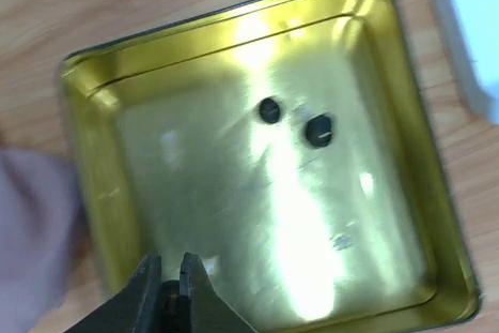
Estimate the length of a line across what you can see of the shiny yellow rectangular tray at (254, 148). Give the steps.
True size ~ 16.8 cm
Edges: (93, 236), (432, 138)
Size in the image = sqrt((432 - 93)**2 + (236 - 138)**2) = 353 px
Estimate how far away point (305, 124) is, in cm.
26.3
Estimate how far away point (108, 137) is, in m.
0.28
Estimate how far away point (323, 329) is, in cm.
25.4
